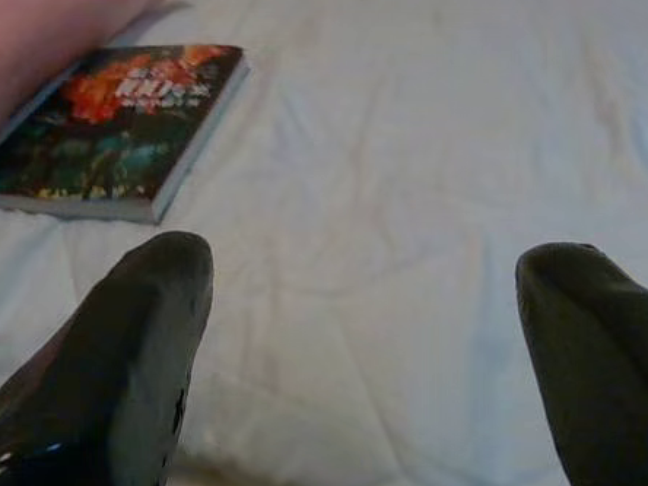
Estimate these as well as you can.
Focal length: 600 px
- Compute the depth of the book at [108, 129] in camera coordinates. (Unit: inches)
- 17.2 inches
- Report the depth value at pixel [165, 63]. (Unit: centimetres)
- 50.3 centimetres
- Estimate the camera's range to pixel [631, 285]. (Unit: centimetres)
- 8.2 centimetres
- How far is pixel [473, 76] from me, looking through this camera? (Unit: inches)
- 18.5 inches
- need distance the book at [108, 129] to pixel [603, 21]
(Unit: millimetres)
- 435 millimetres
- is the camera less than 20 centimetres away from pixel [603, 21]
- no
